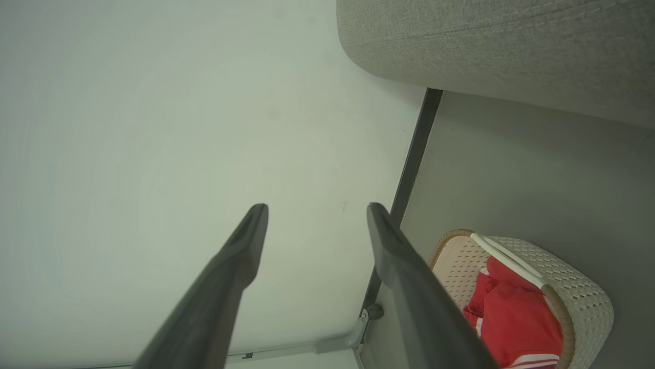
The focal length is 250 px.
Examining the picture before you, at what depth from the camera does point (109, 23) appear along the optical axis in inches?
16.25

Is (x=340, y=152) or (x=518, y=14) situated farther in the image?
(x=340, y=152)

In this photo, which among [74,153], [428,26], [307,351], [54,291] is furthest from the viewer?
[307,351]

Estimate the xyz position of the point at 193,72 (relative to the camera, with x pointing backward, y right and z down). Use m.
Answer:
(-0.483, -0.265, -0.256)

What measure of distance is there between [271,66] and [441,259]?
510 millimetres

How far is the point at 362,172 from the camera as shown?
0.702 metres

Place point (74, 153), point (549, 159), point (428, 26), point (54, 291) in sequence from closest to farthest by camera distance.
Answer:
1. point (428, 26)
2. point (549, 159)
3. point (74, 153)
4. point (54, 291)

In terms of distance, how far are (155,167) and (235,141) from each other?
18.8 cm

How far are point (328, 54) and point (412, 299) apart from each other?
569 mm

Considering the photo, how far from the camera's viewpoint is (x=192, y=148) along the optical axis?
555mm

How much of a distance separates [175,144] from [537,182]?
2.344ft

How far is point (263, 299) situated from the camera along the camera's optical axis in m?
0.851

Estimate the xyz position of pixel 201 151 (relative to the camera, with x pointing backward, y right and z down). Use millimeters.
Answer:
(-563, -286, -116)

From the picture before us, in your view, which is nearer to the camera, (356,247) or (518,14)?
(518,14)

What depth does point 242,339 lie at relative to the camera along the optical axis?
92.3cm

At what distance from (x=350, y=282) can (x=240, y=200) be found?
513 millimetres

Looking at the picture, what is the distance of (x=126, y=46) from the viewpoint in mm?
435

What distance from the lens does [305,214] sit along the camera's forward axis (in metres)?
0.722

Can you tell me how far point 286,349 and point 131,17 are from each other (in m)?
1.103

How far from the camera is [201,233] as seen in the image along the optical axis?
66.9cm

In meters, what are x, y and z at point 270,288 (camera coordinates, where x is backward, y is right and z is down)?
(-0.836, -0.192, 0.286)

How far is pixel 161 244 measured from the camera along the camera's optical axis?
656mm
